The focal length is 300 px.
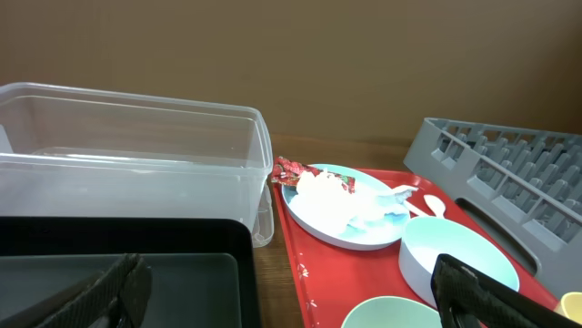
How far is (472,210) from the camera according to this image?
46.2 centimetres

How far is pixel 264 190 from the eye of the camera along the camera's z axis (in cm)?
42.6

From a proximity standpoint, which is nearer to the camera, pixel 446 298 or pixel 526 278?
pixel 446 298

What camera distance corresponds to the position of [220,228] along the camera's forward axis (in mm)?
303

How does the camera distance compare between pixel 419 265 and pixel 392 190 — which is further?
pixel 392 190

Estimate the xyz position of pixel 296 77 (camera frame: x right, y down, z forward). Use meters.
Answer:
(0.009, -0.174, 0.588)

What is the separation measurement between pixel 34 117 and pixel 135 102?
0.12 meters

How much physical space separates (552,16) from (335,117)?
515 millimetres

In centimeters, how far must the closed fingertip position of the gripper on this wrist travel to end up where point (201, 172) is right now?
19.8

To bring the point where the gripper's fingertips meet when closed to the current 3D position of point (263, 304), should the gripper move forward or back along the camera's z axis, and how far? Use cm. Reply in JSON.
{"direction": "forward", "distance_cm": 18.2}

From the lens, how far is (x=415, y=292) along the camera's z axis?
322 millimetres

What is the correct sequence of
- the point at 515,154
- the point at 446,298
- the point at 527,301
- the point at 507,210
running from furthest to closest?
the point at 515,154 > the point at 507,210 > the point at 446,298 > the point at 527,301

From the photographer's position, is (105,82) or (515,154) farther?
(515,154)

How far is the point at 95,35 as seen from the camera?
486 millimetres

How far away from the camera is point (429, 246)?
37.1 cm

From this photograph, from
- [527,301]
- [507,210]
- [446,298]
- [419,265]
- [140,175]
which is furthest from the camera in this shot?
[507,210]

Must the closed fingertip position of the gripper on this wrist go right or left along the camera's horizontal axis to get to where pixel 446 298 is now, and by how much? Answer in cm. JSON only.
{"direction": "right", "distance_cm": 4.6}

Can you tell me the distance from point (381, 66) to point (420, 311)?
1.621 feet

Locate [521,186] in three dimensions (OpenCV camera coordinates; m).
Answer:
(0.310, 0.028, 0.395)

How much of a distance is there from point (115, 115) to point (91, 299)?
39.4 cm

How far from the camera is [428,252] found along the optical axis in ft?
1.21

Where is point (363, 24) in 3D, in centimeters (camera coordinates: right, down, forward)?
(13.6, -26.9, 56.2)

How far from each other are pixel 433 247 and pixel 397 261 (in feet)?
0.17

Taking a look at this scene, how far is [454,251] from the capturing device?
36.5cm

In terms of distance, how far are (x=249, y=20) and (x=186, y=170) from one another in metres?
0.36

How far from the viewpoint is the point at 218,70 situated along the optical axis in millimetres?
552

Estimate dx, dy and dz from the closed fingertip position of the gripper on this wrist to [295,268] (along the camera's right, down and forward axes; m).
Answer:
(0.004, 0.078, 0.225)
